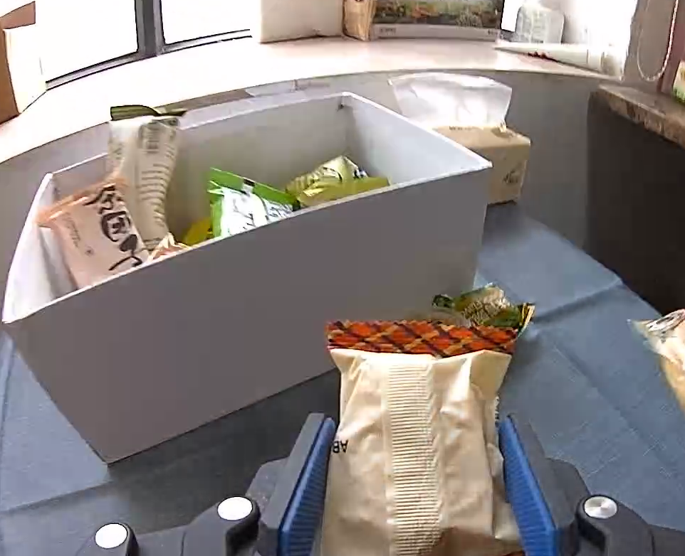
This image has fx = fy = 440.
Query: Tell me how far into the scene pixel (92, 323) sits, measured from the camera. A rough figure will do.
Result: about 18 centimeters
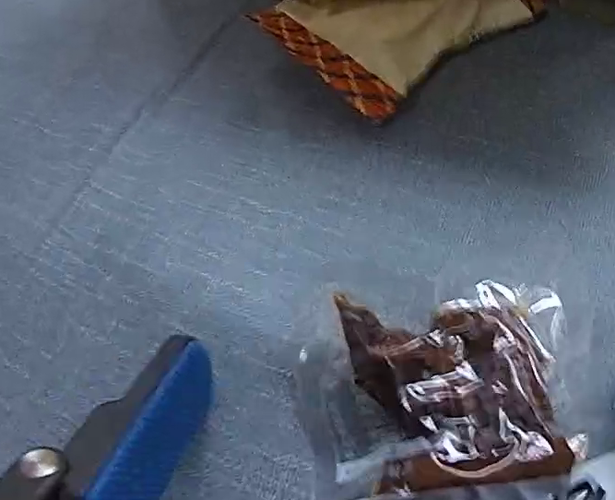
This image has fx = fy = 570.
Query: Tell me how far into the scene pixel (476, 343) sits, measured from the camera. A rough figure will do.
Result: about 11 centimeters
